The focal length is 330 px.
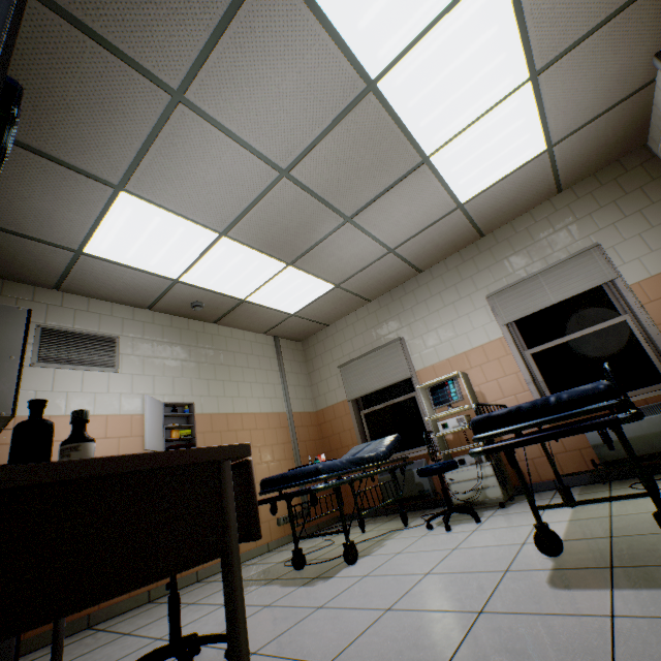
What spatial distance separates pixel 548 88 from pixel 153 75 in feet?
10.4

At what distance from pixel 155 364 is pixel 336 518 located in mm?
3756

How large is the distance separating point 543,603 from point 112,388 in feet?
13.7

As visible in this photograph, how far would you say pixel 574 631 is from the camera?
1.19 metres

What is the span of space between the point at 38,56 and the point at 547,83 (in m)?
3.73

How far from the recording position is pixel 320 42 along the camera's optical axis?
221cm

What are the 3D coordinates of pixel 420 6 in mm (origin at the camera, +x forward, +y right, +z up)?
(2150, 588, 2107)

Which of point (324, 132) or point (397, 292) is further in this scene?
point (397, 292)

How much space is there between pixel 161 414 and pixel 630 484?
4846 mm

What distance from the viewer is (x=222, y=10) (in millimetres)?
1953

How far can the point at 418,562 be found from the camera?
7.87 ft

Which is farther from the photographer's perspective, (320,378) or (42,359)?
(320,378)

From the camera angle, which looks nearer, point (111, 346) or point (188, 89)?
point (188, 89)

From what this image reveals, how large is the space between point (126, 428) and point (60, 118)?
2975 mm

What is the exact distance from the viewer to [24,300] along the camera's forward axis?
3508 millimetres

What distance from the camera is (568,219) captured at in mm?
4152

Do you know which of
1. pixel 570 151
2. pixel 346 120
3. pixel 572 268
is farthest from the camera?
pixel 572 268

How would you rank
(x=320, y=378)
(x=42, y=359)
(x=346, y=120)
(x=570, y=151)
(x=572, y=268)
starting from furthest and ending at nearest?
(x=320, y=378) > (x=572, y=268) > (x=570, y=151) > (x=42, y=359) > (x=346, y=120)

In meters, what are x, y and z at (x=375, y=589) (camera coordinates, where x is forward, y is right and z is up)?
(2.09, 0.28, -1.63)

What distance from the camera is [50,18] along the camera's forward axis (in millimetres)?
1820

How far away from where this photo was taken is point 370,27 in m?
2.19

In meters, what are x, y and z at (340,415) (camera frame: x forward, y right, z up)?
(5.84, 0.17, -1.51)

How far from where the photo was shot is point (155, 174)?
9.11ft
